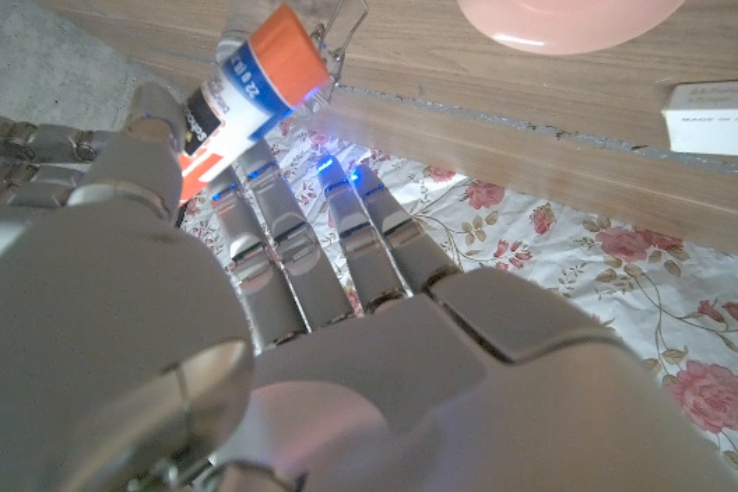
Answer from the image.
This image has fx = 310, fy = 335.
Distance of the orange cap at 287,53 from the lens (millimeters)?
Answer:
101 mm
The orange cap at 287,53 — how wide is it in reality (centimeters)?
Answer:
1.7 cm
